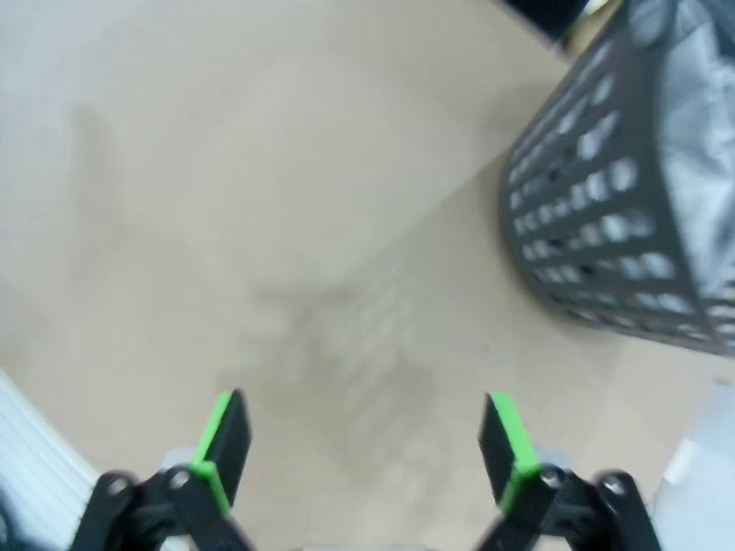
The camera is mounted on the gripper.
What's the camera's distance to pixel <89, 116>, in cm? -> I'd estimate 27.8 centimeters.
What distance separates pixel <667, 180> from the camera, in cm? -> That's 13.0 centimeters.
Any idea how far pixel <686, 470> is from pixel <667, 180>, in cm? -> Approximately 43.0 centimeters.
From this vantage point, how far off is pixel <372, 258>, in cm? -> It's roughly 30.7 centimeters from the lens.
